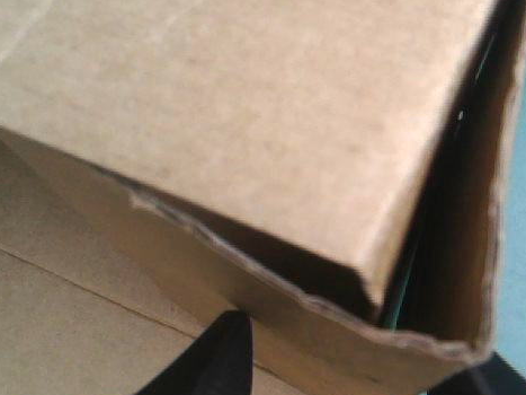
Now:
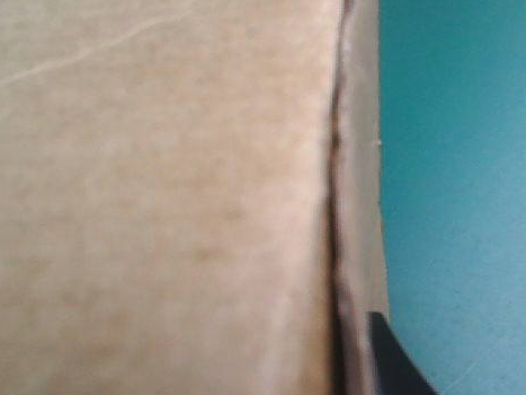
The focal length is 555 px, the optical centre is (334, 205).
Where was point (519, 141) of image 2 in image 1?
out of view
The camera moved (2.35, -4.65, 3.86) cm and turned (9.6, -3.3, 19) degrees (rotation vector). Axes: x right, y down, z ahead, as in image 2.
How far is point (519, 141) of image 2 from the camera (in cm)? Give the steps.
Match in image 1: out of view, so can't triangulate
Estimated depth ~ 26.9 cm
